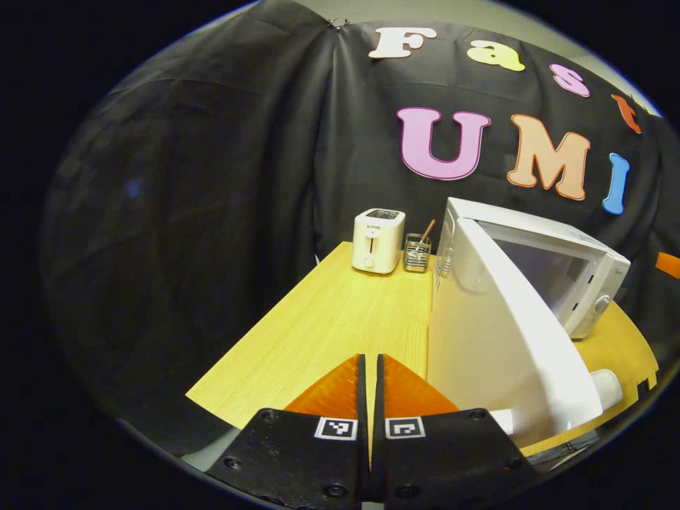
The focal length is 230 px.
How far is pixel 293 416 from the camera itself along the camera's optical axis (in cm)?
6.4

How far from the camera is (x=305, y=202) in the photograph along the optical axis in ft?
2.714

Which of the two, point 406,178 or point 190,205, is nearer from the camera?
point 190,205

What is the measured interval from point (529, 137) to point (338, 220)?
2.564 ft

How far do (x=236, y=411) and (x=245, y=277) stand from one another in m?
0.437

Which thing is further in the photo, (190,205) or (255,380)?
(190,205)

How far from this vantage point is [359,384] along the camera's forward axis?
0.319 ft

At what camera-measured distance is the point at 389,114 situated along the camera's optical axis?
25.19 inches

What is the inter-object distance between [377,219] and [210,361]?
0.615 meters

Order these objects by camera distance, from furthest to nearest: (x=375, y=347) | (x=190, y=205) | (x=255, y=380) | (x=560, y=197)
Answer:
(x=560, y=197), (x=190, y=205), (x=375, y=347), (x=255, y=380)

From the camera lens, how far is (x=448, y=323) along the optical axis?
25.0cm

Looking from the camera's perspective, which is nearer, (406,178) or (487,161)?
(487,161)

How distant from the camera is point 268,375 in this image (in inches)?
11.07

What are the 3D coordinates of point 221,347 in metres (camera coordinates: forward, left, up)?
(0.510, 0.334, -0.278)

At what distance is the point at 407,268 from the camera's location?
619 millimetres

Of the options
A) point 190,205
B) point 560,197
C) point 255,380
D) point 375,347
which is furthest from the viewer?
point 560,197

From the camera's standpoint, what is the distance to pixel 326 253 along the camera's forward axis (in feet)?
2.972

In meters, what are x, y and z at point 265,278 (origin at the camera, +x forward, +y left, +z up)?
(0.717, 0.246, -0.084)

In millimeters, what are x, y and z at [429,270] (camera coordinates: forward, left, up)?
(623, -261, -53)

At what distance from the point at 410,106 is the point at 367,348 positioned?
818mm

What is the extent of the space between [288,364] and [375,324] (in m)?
0.183

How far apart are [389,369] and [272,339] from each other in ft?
0.986

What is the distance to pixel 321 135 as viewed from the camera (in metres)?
0.735
